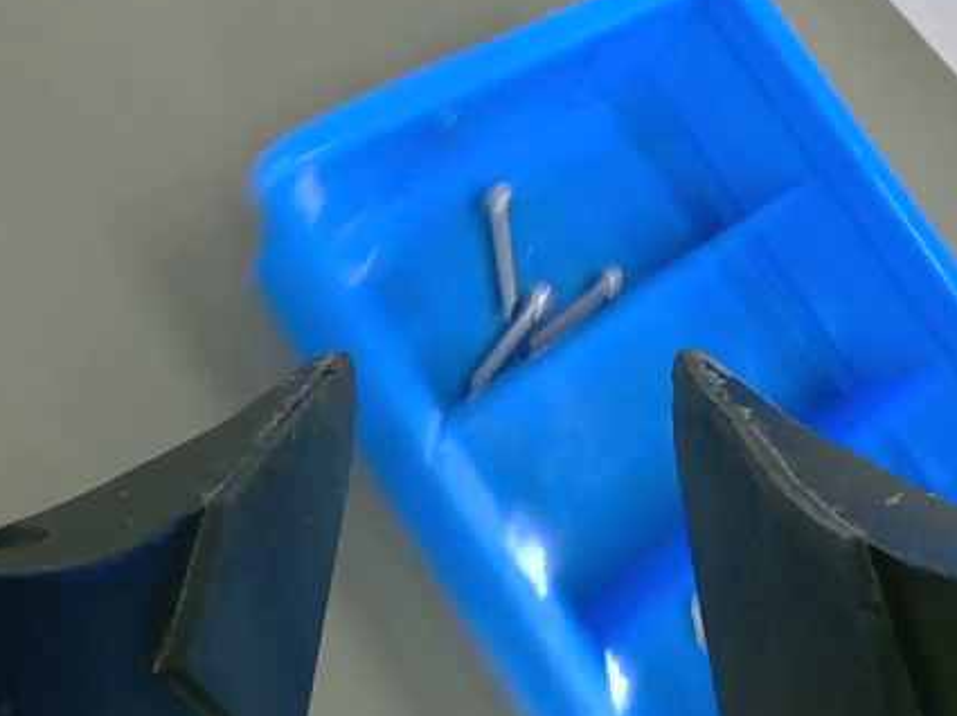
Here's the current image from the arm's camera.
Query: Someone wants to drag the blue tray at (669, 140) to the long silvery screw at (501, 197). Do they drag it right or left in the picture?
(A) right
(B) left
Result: B
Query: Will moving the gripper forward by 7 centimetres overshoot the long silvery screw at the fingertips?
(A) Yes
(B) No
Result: B
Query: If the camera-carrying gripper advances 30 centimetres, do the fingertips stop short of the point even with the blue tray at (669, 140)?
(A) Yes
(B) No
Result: B
